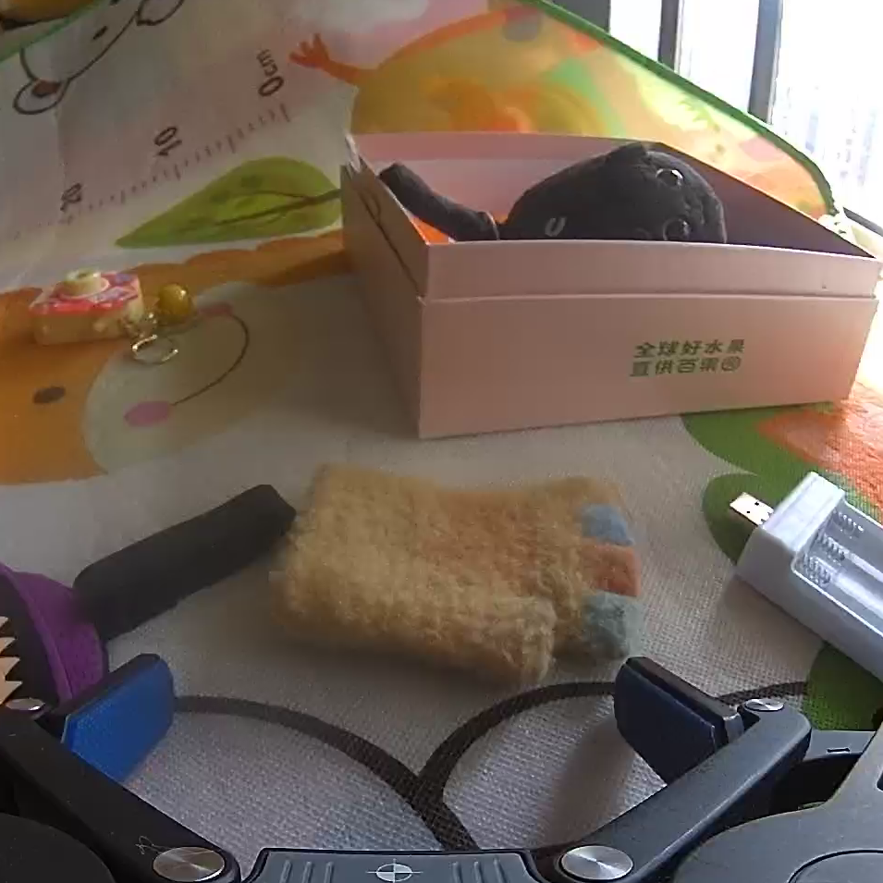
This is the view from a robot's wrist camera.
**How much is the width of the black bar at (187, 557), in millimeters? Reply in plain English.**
The real width of the black bar at (187, 557) is roughly 19 mm.

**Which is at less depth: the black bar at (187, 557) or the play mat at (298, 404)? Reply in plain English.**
Of the black bar at (187, 557) and the play mat at (298, 404), the lower depth value goes to the black bar.

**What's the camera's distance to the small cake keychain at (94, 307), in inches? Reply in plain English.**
The camera is separated from the small cake keychain at (94, 307) by 11.4 in.

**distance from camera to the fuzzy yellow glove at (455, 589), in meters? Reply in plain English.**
Relative to the camera, the fuzzy yellow glove at (455, 589) sits at a depth of 0.159 m.

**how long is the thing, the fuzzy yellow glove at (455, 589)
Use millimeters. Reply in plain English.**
Physically, the fuzzy yellow glove at (455, 589) is about 92 mm in length.

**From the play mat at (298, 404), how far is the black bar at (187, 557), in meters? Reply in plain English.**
The distance of the play mat at (298, 404) from the black bar at (187, 557) is about 0.093 m.

